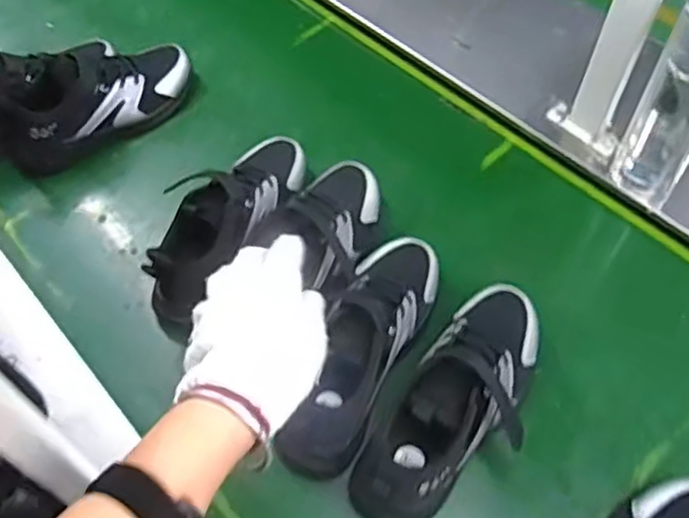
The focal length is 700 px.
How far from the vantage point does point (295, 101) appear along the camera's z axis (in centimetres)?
95.1

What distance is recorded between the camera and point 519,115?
2.964ft

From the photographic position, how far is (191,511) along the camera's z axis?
1.170 feet

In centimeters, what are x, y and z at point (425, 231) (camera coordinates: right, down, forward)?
(9.7, -3.4, 84.7)

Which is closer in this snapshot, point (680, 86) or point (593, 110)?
point (680, 86)

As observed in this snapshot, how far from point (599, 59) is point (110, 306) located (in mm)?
609

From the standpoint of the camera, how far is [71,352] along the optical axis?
0.745 meters

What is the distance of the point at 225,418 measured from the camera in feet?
1.238

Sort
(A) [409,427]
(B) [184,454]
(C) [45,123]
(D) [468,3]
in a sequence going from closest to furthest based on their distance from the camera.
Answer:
(B) [184,454] < (A) [409,427] < (C) [45,123] < (D) [468,3]

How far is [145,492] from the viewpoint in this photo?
35.4 centimetres

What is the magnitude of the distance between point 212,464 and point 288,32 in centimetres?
76.4

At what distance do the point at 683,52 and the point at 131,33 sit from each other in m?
0.754

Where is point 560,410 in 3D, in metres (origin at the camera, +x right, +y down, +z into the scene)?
(0.209, 0.146, 0.711)

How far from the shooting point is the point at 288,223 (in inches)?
28.03

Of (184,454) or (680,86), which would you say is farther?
(680,86)

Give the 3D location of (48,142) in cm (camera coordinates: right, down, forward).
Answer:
(-37.0, -14.6, 84.3)

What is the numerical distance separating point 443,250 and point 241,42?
438 millimetres

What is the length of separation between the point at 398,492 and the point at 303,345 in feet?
0.693

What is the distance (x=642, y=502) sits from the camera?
636 millimetres

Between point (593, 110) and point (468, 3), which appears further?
point (468, 3)

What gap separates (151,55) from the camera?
2.964ft

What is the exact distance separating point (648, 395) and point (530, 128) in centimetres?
35.2

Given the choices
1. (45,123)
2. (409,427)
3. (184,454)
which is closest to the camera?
(184,454)
